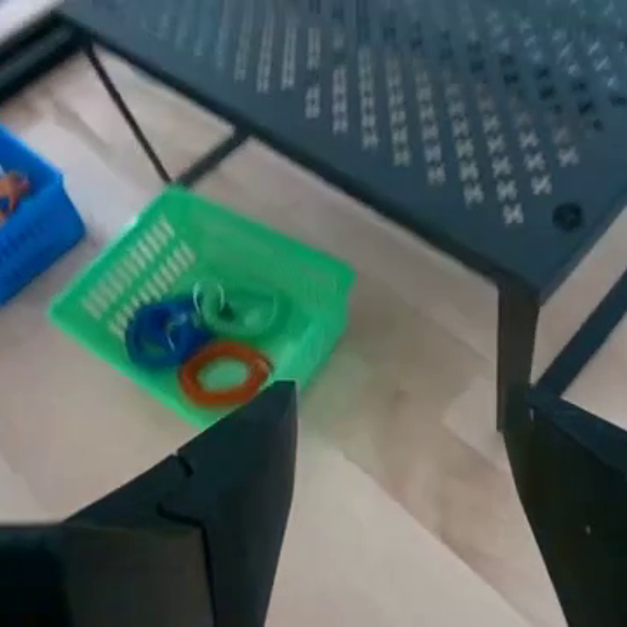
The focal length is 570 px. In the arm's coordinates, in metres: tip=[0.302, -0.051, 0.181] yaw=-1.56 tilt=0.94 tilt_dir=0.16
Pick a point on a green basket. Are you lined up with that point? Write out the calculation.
Green basket: pixel (188, 241)
Spot straight below the gripper: (462, 564)
Offset right in the image ≈ -0.162 m
Offset up in the image ≈ 0.205 m
Image right, in the arm's axes = (cos(yaw), sin(yaw)) = (cos(-1.56), sin(-1.56)) = (0.011, -1.000)
Image up, in the arm's axes = (-sin(yaw), cos(yaw)) = (1.000, 0.011)
Move = offset right * image right + offset up * image up = -0.162 * (0.011, -1.000) + 0.205 * (1.000, 0.011) = (0.203, 0.164) m
Target = tip + move = (0.302, -0.051) + (0.203, 0.164) = (0.505, 0.113) m
Distance to move = sqrt(0.203^2 + 0.164^2) = 0.261 m
Lined up (within 0.02 m)? 0.261 >= 0.02, so no
